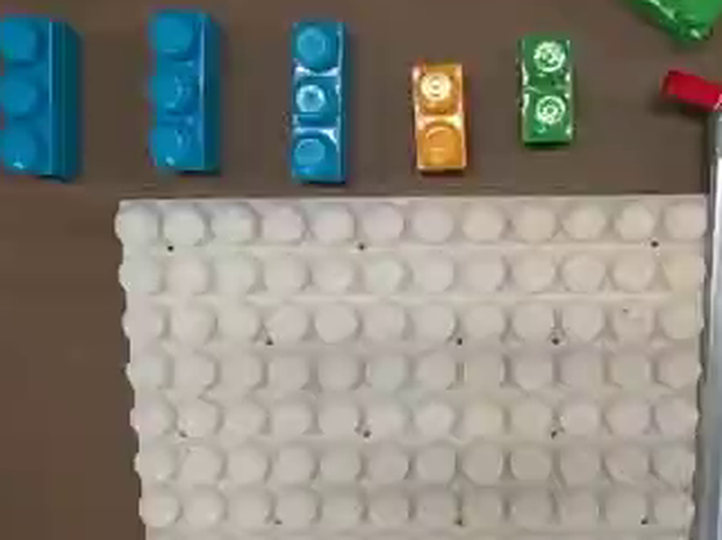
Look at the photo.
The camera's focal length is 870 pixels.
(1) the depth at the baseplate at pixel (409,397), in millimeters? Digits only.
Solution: 569
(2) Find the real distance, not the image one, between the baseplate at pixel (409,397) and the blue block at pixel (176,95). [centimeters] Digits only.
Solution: 23.4
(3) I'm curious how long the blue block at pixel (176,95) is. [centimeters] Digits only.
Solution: 9.2
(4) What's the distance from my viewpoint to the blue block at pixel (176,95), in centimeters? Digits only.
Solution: 51.6
